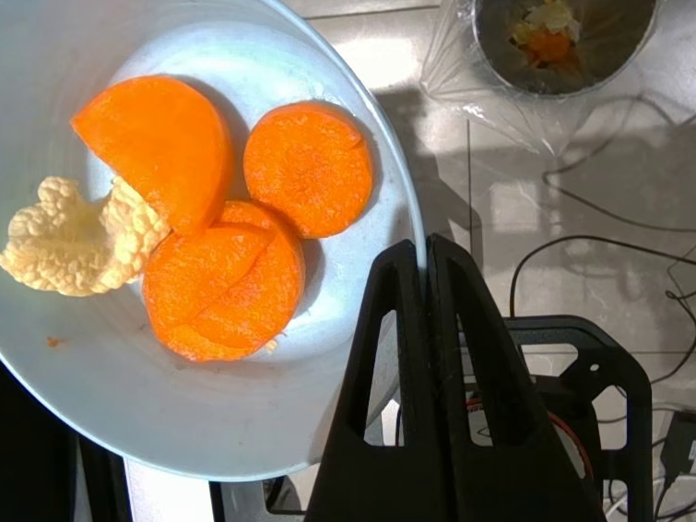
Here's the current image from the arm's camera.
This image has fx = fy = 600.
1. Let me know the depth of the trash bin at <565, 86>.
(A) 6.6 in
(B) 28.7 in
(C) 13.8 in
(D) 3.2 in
B
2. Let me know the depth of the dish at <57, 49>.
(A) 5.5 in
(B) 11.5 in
A
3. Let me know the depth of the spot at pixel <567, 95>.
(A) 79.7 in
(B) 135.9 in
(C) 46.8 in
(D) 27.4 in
D
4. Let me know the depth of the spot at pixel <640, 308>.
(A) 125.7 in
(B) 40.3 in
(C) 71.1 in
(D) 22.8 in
B
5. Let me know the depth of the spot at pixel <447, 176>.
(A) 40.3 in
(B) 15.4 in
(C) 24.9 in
A
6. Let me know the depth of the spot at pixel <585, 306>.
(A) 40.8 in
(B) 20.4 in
A
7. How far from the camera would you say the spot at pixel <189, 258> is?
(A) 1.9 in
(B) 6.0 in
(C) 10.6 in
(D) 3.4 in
B
